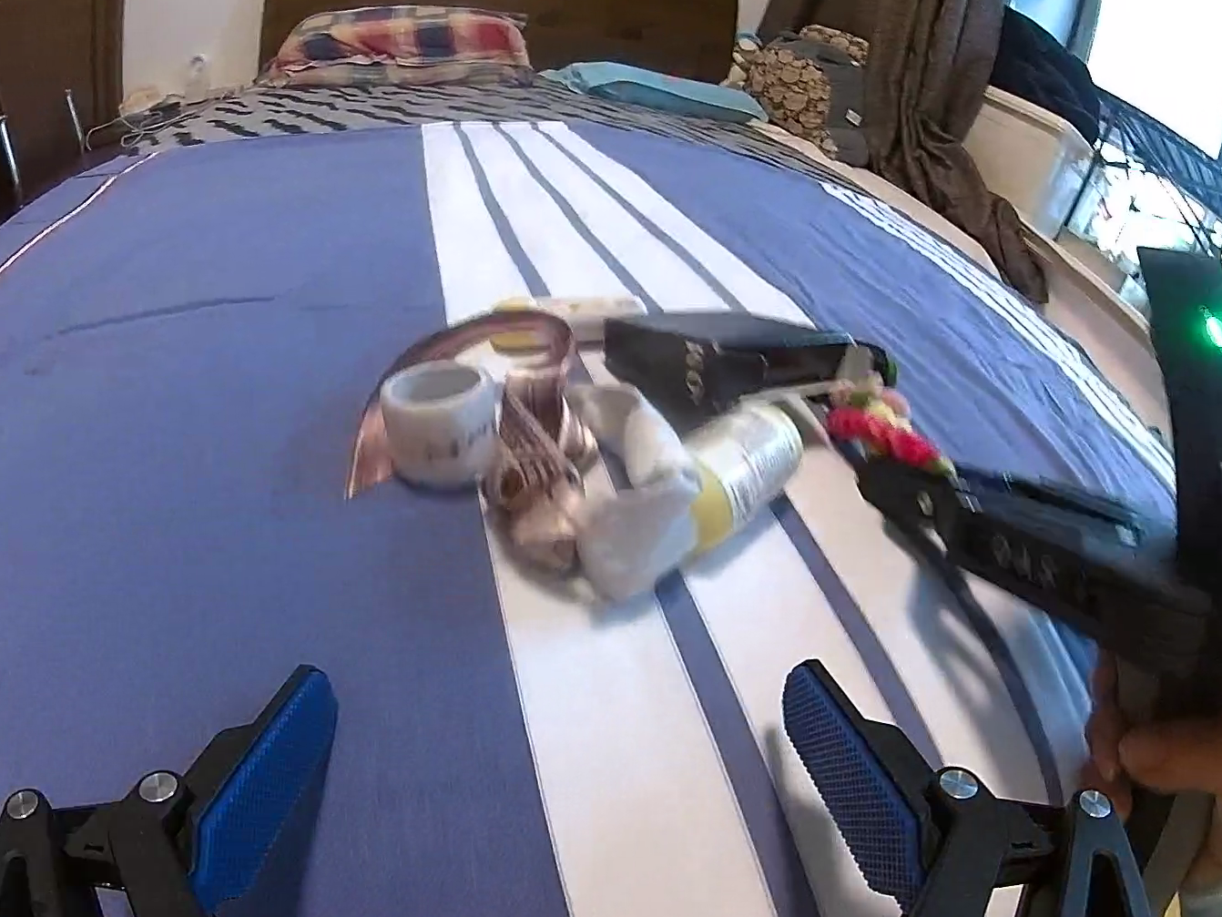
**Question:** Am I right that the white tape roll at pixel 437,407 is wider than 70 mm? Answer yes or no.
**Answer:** No

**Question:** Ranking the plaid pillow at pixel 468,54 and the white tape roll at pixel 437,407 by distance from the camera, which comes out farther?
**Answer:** The plaid pillow

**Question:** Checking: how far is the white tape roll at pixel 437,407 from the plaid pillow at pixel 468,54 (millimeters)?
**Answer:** About 1364 mm

